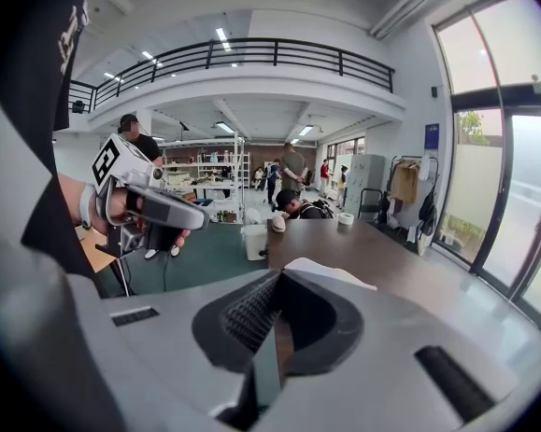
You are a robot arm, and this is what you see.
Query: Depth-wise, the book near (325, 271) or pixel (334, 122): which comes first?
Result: The closer one is the book near (325, 271).
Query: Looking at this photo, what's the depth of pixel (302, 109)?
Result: About 2.93 metres.
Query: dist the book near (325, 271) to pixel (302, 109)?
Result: Just about 3.82 metres.
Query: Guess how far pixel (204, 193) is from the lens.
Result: Pixel (204, 193) sits about 5.20 metres away.
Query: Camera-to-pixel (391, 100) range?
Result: 1.66 metres or so.
